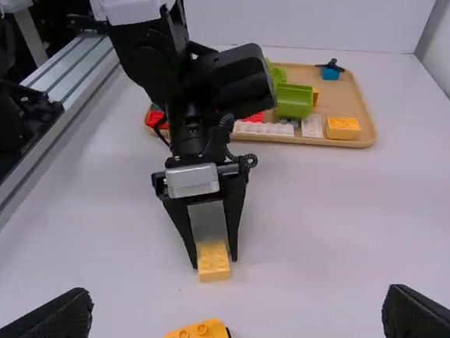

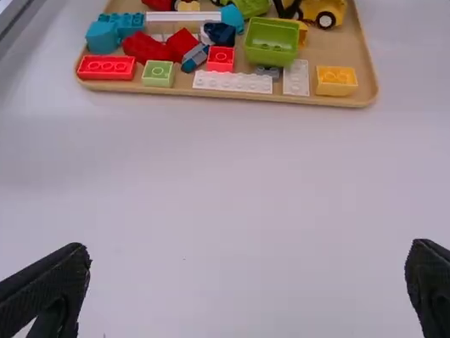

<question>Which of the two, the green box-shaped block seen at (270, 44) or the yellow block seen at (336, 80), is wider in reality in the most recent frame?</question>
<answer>the green box-shaped block</answer>
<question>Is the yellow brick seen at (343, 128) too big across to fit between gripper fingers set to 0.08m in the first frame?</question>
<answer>no</answer>
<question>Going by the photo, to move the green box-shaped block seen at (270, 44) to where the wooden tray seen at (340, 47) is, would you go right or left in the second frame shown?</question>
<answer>right</answer>
